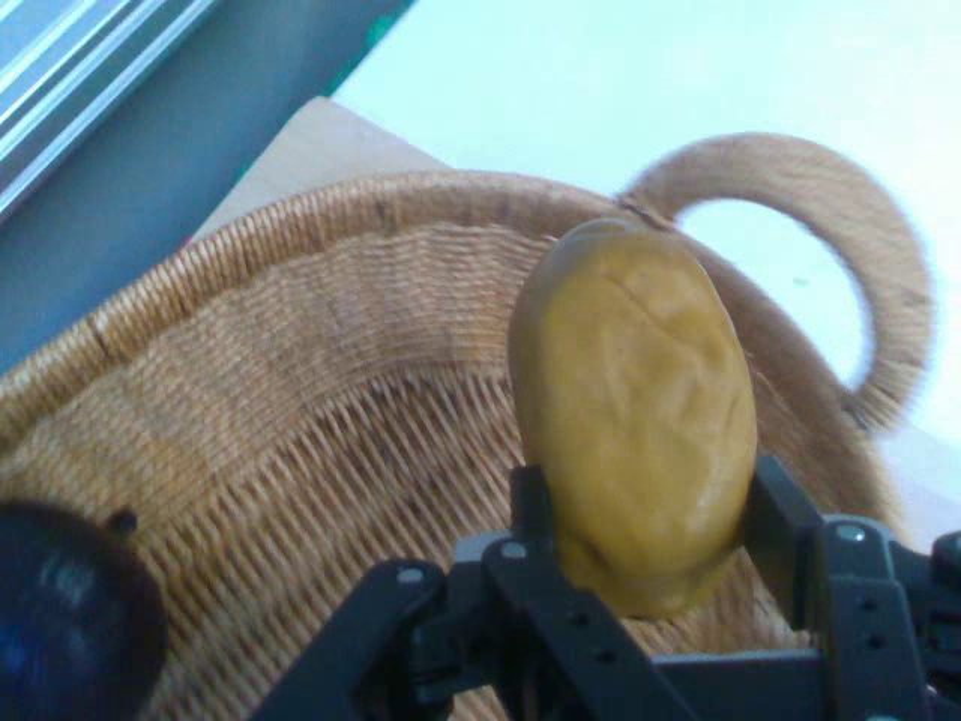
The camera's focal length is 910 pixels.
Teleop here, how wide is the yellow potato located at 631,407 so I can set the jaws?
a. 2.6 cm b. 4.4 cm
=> b
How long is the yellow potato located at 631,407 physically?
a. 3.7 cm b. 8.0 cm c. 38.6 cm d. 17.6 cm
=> b
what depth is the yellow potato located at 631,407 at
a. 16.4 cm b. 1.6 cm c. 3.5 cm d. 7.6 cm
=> a
